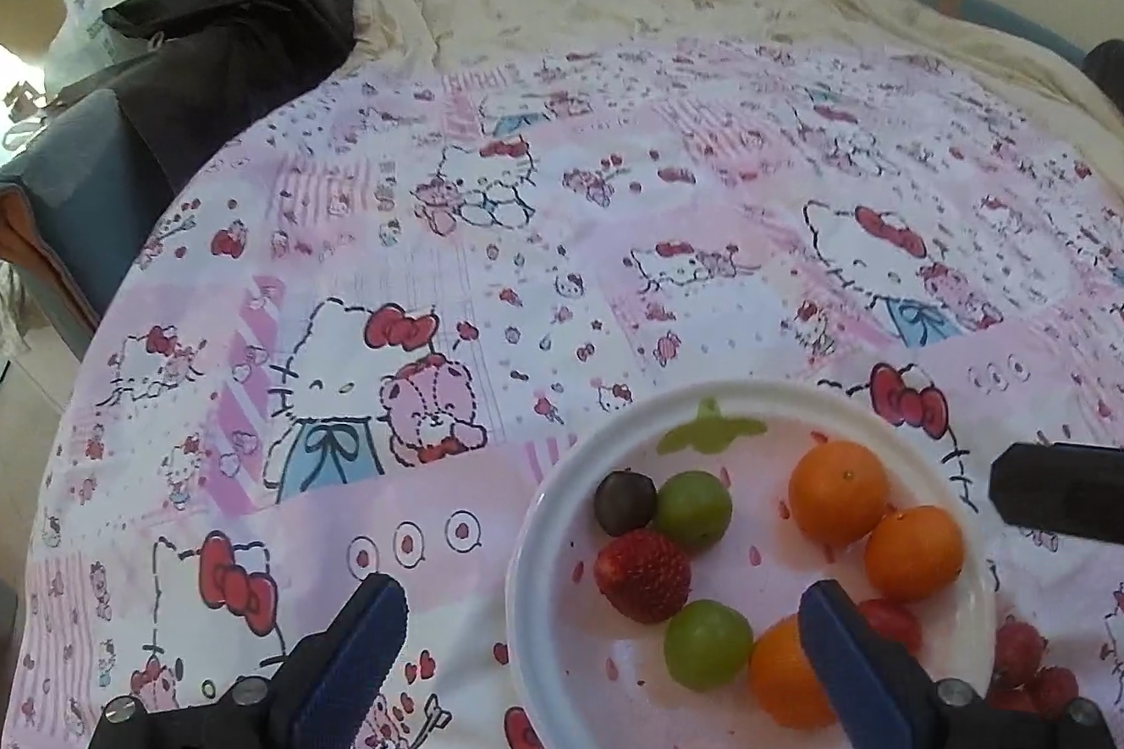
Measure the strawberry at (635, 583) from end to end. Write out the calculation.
Real span ≈ 3.1 cm
Opposite edges: (613, 606), (675, 544)
Span in the image = √((675 − 613)² + (606 − 544)²) = 88 px
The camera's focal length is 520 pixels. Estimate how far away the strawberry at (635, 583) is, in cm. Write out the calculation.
Depth = focal length × real span / span in the image = 520 × 3.1 / 88 = 18.3 cm
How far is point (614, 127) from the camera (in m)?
0.388
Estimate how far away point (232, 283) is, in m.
0.256
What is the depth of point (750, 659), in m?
0.168
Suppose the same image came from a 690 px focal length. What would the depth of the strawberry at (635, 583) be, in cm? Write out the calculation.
Depth = focal length × real span / span in the image = 690 × 3.1 / 88 = 24.3 cm
